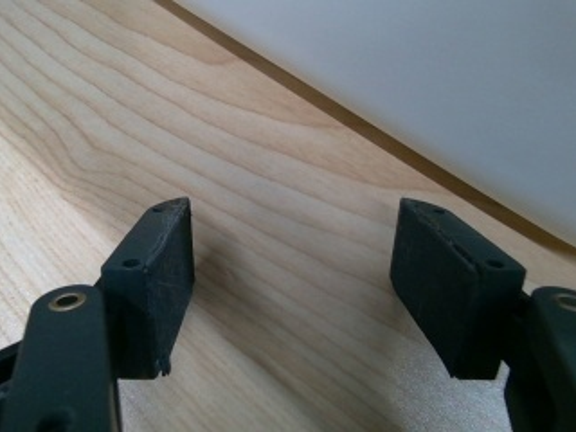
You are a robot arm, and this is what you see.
Measured from the camera, the surface at (398, 355) is 99 mm away.
Of the surface at (90, 168) and the surface at (36, 44), the one sitting further away is the surface at (36, 44).
Of the surface at (126, 107) and the surface at (423, 236), the more distant from the viewpoint is the surface at (126, 107).
The camera sees the surface at (359, 274) at a depth of 109 mm.
The distance from the camera to the surface at (90, 195) is 116 mm.
